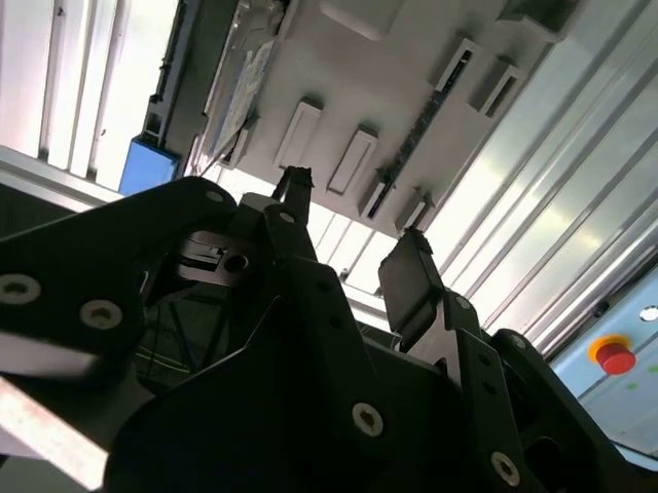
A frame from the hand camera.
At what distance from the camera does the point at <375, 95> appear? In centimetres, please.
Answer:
Depth: 29.7 centimetres.
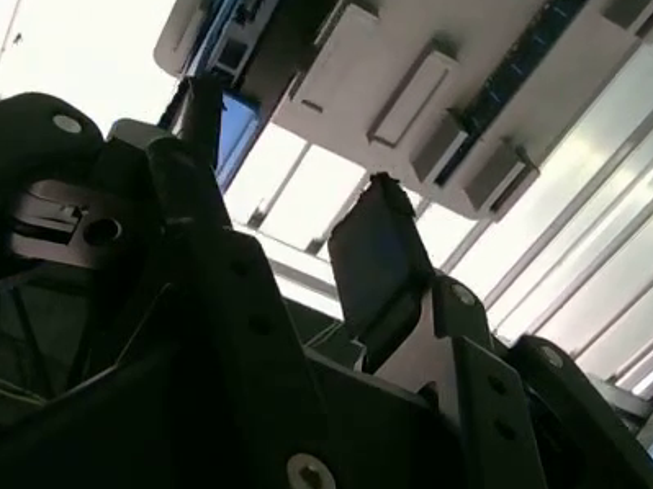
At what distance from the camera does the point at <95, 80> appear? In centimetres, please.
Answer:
Depth: 32.2 centimetres.
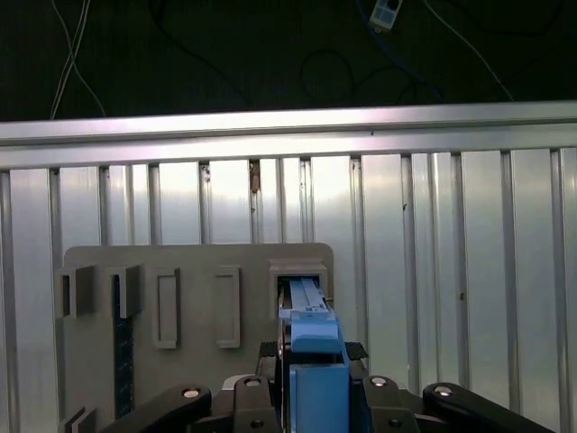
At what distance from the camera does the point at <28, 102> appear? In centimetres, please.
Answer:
Depth: 111.5 centimetres.
